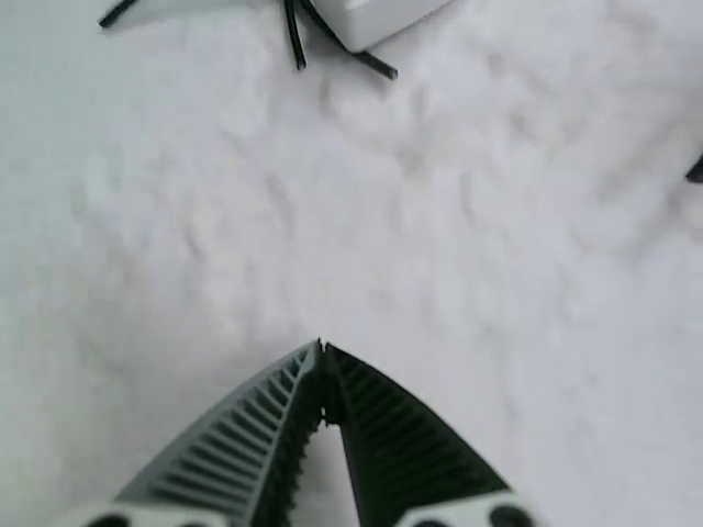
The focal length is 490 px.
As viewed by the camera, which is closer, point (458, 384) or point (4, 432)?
point (458, 384)

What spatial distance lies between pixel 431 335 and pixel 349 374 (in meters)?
0.035

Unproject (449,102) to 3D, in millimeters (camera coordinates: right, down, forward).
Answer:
(31, -51, 157)

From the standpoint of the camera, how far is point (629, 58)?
5.85 inches

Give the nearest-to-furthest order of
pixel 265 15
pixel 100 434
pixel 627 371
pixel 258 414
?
pixel 258 414 < pixel 627 371 < pixel 100 434 < pixel 265 15

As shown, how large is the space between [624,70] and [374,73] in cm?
7.6

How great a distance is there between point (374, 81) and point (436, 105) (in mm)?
23

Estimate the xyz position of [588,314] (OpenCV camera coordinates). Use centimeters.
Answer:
(6.4, 1.4, 13.4)

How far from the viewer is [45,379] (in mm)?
165

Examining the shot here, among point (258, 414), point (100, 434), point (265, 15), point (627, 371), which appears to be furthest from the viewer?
point (265, 15)

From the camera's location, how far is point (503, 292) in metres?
0.140

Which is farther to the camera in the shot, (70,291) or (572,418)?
(70,291)

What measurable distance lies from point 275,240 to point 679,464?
125 mm

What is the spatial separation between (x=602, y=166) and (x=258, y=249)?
106 millimetres

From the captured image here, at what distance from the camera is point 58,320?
169 mm

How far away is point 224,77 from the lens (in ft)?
0.584

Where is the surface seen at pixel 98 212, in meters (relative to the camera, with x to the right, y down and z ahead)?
(-0.090, -0.018, 0.176)

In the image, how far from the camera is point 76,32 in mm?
199

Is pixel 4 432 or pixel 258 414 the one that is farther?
pixel 4 432

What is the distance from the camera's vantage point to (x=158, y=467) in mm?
85

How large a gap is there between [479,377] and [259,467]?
72 mm

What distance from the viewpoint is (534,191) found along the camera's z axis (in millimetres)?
145

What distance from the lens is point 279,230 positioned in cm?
15.9
